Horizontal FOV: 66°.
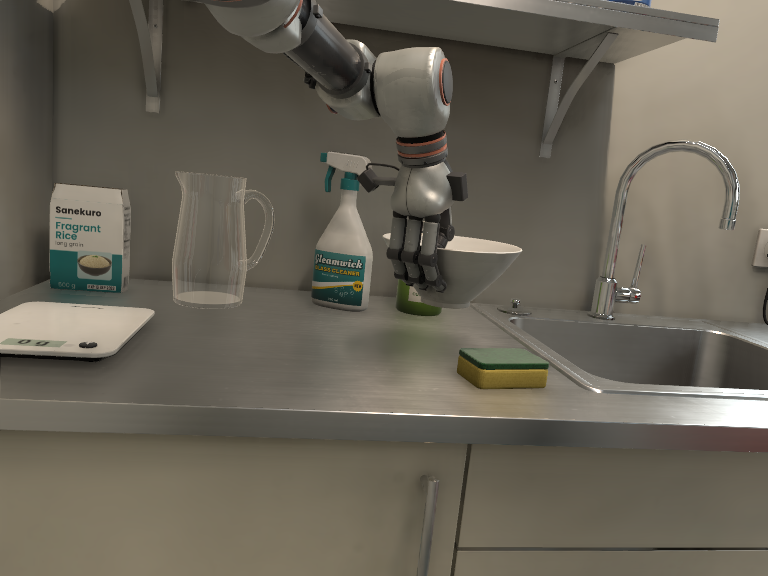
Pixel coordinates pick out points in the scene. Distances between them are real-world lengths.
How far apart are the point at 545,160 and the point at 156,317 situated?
80.4cm

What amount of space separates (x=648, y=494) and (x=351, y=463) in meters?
0.36

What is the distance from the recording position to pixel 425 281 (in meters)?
0.73

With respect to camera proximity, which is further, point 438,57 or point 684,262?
point 684,262

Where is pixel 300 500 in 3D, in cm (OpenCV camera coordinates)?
(-8.9, 22.7, 63.1)

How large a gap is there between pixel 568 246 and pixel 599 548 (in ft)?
2.24

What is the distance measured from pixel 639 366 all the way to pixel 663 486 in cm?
51.9

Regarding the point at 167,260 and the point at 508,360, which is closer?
the point at 508,360

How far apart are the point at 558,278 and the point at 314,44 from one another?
0.86 metres

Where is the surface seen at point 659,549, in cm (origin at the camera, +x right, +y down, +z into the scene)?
(33.4, 31.7, 71.4)

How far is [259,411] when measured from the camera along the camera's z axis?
0.56 m

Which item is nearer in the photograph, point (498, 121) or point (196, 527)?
point (196, 527)

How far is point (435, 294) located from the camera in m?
0.78

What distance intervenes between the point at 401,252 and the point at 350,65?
232mm

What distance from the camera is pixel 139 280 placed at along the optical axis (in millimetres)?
1112

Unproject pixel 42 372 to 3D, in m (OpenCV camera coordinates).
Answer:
(-0.347, 0.086, 0.599)

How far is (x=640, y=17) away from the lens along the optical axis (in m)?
0.88

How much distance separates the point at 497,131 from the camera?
117.6cm

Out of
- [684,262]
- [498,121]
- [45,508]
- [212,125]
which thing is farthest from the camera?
[684,262]

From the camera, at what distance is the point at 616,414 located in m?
0.65

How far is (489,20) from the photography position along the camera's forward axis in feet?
3.21

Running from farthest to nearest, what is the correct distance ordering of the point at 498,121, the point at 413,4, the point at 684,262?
the point at 684,262
the point at 498,121
the point at 413,4

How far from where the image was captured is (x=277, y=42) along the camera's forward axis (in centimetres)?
48.7
